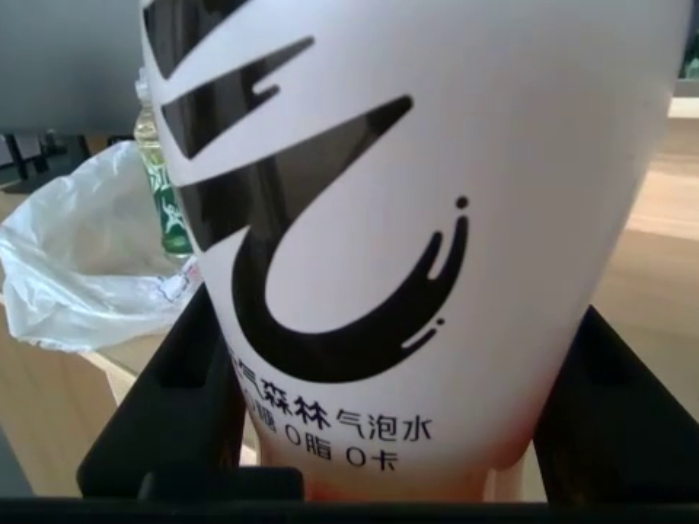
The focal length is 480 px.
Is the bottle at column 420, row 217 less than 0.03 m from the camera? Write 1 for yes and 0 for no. 0
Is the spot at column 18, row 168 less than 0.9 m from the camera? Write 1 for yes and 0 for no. 0
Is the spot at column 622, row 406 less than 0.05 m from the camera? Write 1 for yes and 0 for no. 0
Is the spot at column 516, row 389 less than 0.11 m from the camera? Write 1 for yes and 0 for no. 1
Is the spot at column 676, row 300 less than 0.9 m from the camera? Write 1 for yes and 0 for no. 1
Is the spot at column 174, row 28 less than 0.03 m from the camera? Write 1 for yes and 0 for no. 0
